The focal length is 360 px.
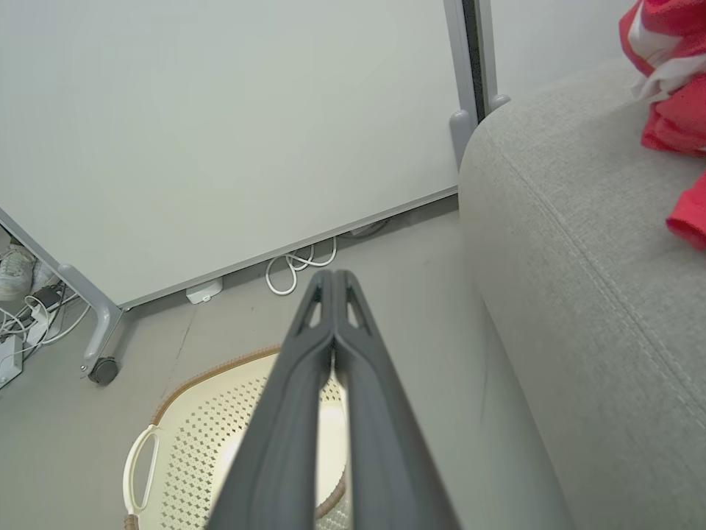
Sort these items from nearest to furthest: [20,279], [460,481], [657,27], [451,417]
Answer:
1. [657,27]
2. [460,481]
3. [451,417]
4. [20,279]

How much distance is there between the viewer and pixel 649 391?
19.0 centimetres

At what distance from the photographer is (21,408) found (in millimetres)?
859

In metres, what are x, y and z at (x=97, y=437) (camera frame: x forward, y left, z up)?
(0.716, 0.536, -0.363)

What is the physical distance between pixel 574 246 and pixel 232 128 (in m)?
0.609

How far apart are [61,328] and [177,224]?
0.675 metres

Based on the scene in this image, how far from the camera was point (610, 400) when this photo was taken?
21.2 cm

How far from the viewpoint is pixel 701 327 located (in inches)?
7.16

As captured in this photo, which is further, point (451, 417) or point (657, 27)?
point (451, 417)

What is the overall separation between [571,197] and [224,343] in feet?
2.380

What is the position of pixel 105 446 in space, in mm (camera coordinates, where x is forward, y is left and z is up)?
(692, 501, -368)

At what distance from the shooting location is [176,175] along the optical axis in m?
0.707

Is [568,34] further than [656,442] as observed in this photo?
Yes

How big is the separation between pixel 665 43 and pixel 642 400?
0.689 feet

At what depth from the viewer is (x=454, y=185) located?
2.633 feet

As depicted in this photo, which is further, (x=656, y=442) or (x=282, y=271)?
(x=282, y=271)

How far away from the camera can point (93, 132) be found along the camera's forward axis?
0.634 metres

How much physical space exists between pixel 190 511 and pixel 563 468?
481 mm

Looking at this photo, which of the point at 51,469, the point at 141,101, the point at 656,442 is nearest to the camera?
the point at 656,442

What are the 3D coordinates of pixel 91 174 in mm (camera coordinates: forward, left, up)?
(683, 524, 181)

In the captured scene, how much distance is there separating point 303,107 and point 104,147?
0.390m

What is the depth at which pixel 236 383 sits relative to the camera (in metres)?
0.546

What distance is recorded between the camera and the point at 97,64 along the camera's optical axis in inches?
22.28
